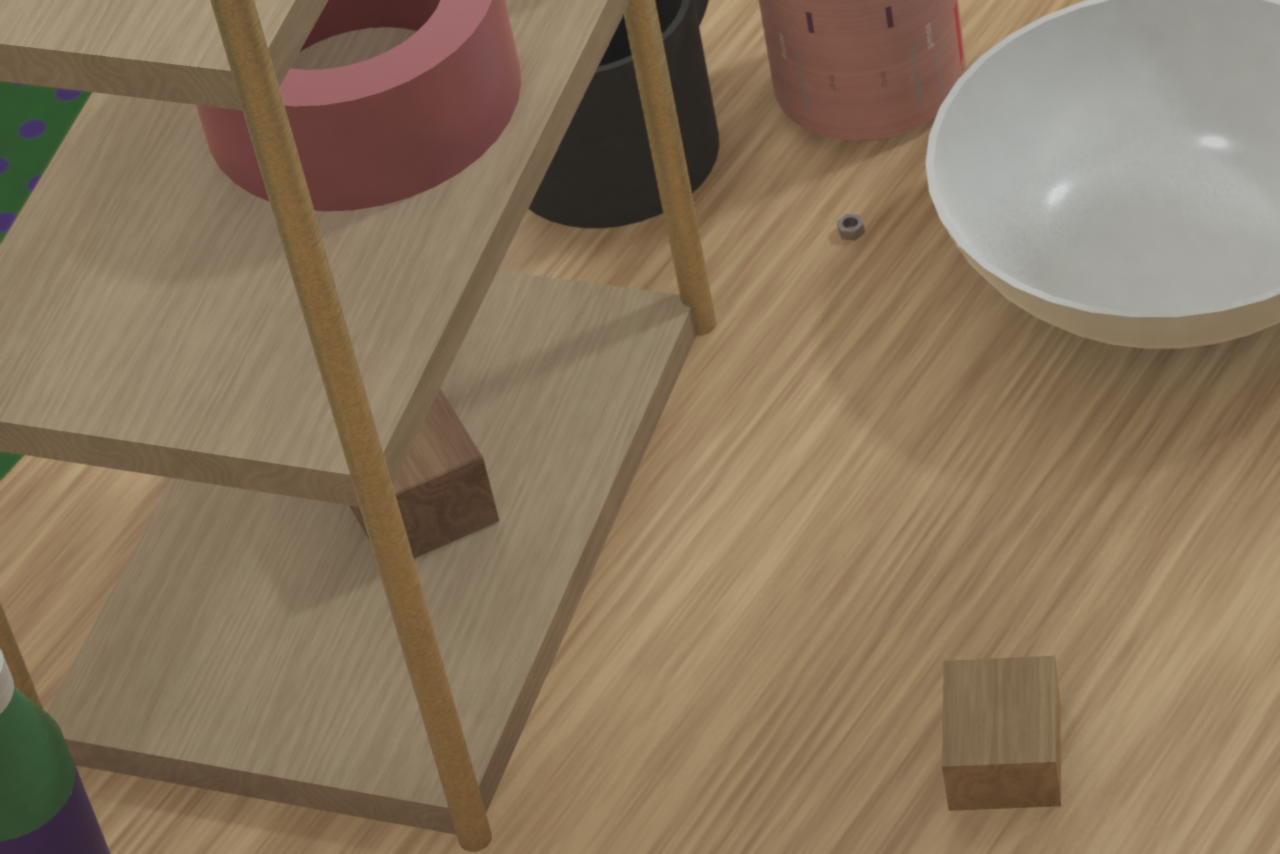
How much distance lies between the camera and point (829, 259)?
157.7 cm

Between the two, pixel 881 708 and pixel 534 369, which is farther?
pixel 534 369

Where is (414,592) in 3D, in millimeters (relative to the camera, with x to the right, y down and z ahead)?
(-73, 54, 1304)

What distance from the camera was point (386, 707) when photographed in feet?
4.696

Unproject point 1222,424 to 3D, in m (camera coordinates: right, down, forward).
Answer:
(0.215, -0.001, 1.486)

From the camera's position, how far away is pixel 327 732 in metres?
1.427

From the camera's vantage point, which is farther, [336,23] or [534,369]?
[534,369]

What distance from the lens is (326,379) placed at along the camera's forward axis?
4.042 feet

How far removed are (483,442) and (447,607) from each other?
8.2 centimetres

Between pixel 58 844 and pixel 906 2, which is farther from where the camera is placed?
pixel 906 2

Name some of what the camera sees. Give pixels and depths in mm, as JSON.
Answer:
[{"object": "nut", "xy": [850, 222], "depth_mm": 1586}, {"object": "block", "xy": [1001, 733], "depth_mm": 1370}]

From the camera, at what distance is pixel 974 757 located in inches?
53.72

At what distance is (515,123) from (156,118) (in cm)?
13.0

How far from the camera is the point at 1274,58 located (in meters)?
1.564

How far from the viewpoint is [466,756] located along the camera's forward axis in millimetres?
1368

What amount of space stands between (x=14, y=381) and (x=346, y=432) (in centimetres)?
14.0

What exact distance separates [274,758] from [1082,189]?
0.398 metres

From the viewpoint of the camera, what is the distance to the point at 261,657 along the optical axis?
1.457 meters
